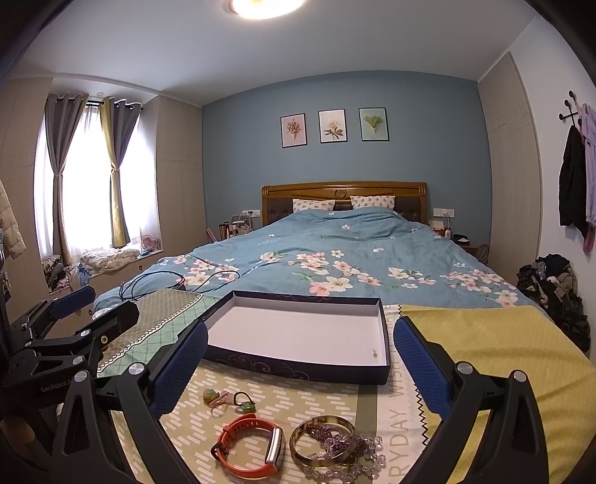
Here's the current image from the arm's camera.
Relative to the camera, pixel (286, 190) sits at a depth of 2.47 m.
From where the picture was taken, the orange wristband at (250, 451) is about 0.15 m away.
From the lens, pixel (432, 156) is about 1.95 m away.
